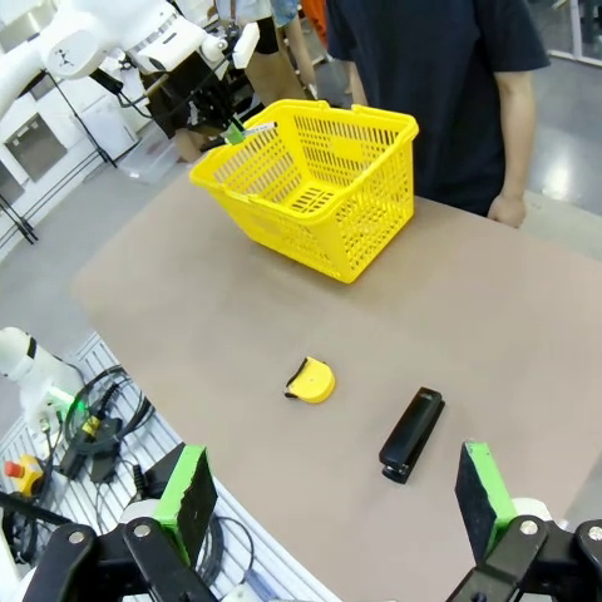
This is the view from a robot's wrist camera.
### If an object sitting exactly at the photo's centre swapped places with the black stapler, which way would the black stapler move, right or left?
left

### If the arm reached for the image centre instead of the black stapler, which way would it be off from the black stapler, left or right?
left

